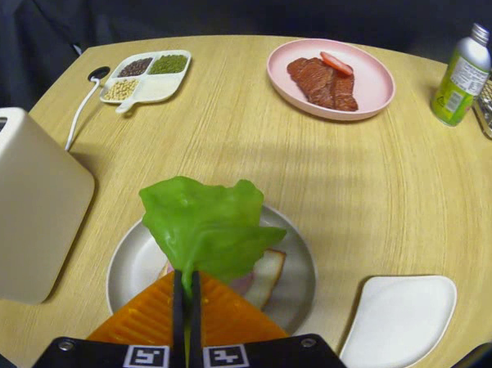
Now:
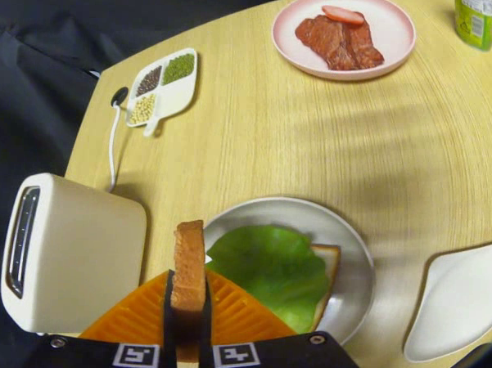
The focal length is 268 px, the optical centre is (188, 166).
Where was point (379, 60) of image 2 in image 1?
[353, 108]
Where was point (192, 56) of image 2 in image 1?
[185, 58]
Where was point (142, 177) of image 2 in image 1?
[98, 151]
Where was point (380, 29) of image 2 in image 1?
[363, 84]
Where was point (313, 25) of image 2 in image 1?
[306, 64]
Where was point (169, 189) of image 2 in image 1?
[124, 168]
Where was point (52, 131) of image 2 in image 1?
[13, 87]
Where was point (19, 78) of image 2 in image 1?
[7, 28]
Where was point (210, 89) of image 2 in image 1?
[193, 91]
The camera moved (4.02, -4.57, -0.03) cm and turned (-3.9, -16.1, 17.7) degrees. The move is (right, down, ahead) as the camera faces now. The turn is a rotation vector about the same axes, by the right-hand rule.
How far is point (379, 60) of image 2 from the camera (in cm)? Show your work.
In image 1: (353, 108)
Lens distortion: too large to triangulate
Depth by eye ≈ 23.3 cm
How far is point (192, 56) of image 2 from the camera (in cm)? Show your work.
In image 1: (185, 58)
Lens distortion: too large to triangulate
Depth by eye ≈ 44.8 cm
